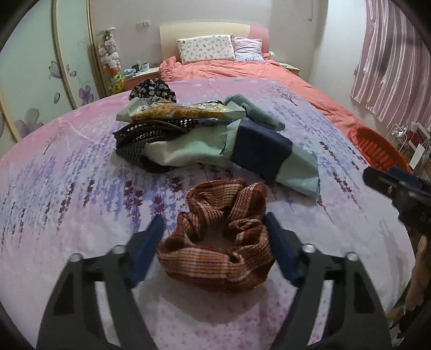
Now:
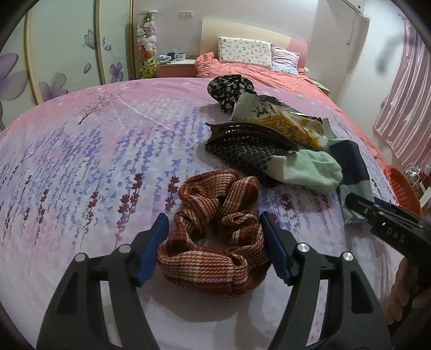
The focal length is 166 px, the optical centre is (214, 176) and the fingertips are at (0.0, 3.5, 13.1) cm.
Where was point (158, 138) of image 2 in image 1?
[89, 152]
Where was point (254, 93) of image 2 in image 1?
[166, 90]
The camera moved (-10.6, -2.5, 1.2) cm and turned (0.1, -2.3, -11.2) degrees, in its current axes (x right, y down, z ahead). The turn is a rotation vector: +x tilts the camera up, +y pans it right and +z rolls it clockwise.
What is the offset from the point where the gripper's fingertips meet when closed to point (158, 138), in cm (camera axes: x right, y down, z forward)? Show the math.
In image 1: (89, 152)
Lens distortion: too large to triangulate
Estimated depth ≈ 19.6 cm
Right of the camera ≈ -7.0 cm
Down from the camera ≈ -4.7 cm
From the fingertips = (right, down, depth) − fingertips = (-7.0, -4.7, 19.6) − (0.0, 3.5, 13.1) = (-7.0, -8.2, 6.5) cm
Would the fingertips close on that exact spot? no
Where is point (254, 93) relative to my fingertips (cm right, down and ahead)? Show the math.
In image 1: (166, 90)
Lens distortion: too large to triangulate
Estimated depth ≈ 23.7 cm
Right of the camera ≈ 6.3 cm
Down from the camera ≈ -13.3 cm
From the fingertips = (right, down, depth) − fingertips = (6.3, -13.3, 23.7) − (0.0, 3.5, 13.1) = (6.3, -16.8, 10.6) cm
Would the fingertips close on that exact spot? no
